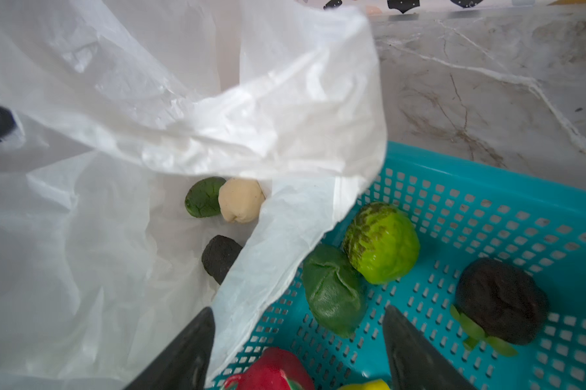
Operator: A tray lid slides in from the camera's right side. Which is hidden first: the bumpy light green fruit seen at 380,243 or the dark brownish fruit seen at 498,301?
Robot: the dark brownish fruit
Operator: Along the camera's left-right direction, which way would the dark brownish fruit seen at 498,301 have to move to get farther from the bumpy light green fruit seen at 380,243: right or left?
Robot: right
